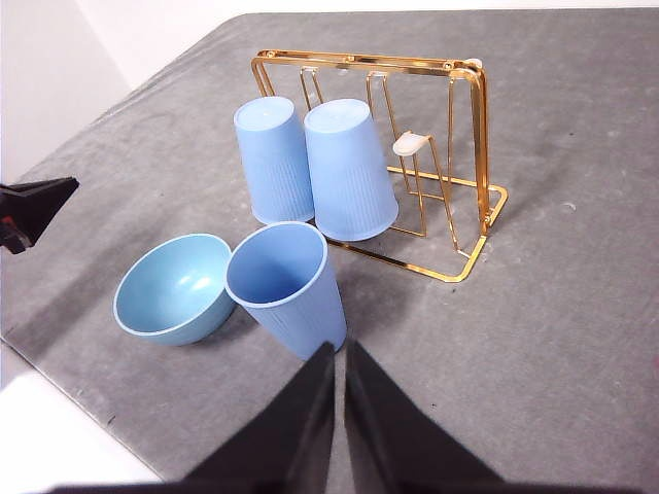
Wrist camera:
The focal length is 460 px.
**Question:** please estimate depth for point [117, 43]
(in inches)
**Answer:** ~49.9 inches.

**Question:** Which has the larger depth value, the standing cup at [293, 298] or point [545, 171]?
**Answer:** Point [545, 171].

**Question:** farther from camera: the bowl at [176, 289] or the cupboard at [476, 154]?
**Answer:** The bowl.

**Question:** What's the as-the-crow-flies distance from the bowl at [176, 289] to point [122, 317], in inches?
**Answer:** ~2.7 inches.

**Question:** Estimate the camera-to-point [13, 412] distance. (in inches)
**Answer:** ~18.1 inches.

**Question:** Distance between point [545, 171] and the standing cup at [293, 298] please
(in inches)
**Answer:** ~12.3 inches.

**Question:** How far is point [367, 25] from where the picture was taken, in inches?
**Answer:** ~32.8 inches.

